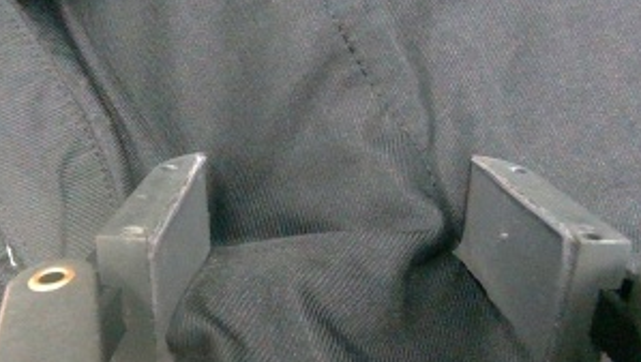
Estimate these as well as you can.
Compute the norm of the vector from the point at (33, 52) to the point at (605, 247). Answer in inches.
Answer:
5 inches
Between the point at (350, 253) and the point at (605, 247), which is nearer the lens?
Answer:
The point at (605, 247)
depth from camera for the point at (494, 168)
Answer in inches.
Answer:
4 inches
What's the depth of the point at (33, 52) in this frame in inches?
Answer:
4 inches
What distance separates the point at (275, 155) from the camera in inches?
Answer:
4 inches
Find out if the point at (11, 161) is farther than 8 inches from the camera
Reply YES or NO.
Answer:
NO
